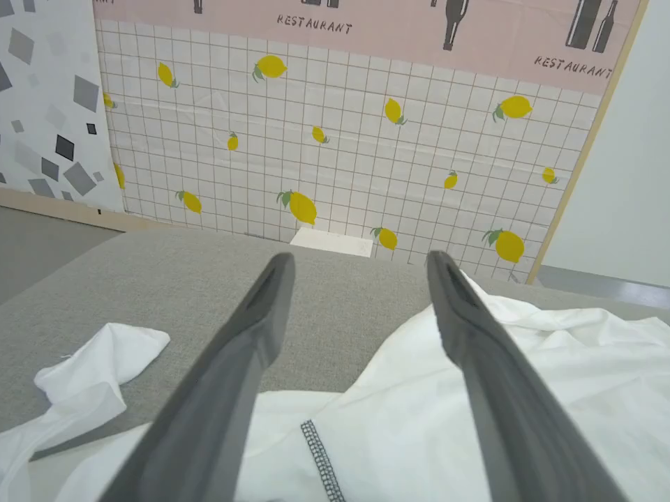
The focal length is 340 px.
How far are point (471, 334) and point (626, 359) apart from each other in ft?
1.075

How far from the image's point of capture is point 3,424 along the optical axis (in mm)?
229

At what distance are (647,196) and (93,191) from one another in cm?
171.4

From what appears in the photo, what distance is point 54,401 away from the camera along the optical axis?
24.1 cm

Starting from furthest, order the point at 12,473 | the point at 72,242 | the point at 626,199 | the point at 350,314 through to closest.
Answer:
the point at 72,242
the point at 626,199
the point at 350,314
the point at 12,473

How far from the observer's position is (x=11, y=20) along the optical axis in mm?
860

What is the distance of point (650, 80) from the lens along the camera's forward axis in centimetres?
82.7

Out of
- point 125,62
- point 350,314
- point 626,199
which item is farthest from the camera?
point 626,199

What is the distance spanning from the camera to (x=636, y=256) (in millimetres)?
1053

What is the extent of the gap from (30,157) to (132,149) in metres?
0.373

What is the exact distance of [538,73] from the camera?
2.411 feet

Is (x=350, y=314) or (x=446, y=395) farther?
(x=350, y=314)

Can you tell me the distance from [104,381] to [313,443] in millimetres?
153

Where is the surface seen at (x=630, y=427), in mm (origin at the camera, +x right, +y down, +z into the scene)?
(212, 127, 232)

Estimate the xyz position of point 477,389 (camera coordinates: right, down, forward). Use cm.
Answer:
(3.0, 2.9, 7.1)

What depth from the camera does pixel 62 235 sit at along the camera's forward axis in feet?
3.653

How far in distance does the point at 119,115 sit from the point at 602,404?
3.869 feet

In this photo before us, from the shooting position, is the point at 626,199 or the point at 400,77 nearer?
the point at 400,77

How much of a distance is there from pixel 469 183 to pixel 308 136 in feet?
1.448

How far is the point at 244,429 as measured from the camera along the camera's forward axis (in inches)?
2.83

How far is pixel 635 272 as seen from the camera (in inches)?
42.47

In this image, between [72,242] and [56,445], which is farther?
[72,242]

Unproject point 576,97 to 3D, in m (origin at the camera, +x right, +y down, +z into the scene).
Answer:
(0.558, -0.357, 0.742)
